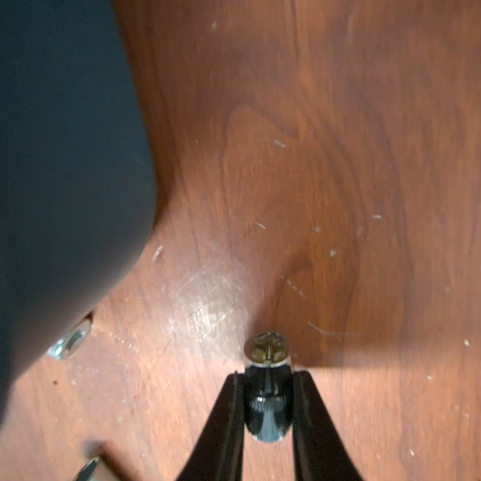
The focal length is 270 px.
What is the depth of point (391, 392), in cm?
10.3
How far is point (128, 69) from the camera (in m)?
0.08
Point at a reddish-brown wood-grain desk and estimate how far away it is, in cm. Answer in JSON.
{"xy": [439, 166], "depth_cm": 7.9}
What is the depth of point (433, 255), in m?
0.09
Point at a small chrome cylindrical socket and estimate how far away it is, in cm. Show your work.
Location: (267, 353)
Endpoints: (244, 387), (292, 387)
Apparent size = 292 - 244 = 48 px
True size ≈ 1.5 cm
Depth = focal length × true size / apparent size = 270 × 1.5 / 48 = 8.4 cm
